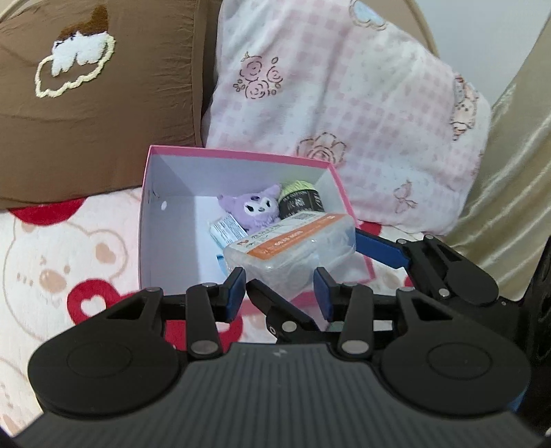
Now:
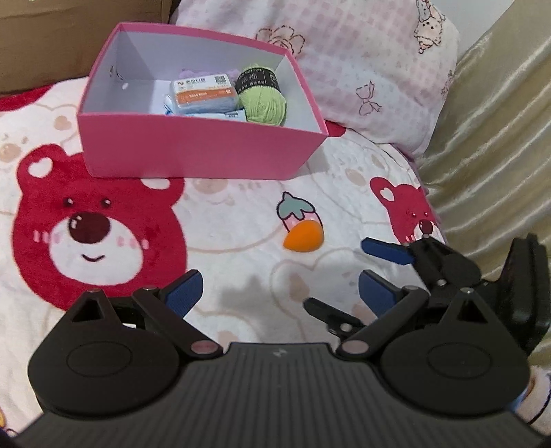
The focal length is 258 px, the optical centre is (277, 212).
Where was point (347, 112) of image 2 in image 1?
[385, 211]
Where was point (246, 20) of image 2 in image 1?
[286, 129]
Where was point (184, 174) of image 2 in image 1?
[242, 315]
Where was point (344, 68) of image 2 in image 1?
[383, 170]
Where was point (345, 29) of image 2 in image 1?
[385, 130]
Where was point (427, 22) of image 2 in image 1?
[462, 105]
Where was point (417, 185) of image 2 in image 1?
hidden
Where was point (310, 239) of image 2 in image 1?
hidden
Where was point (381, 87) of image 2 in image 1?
[417, 184]
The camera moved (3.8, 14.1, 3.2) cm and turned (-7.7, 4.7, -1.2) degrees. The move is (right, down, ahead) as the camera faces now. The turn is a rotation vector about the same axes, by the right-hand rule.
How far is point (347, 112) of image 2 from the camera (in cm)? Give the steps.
In image 1: (385, 211)
Lens distortion: too large to triangulate
Depth by eye ≈ 48.8 cm
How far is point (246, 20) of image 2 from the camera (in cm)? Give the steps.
In image 1: (286, 129)
Lens distortion: too large to triangulate
Depth by eye ≈ 34.6 cm
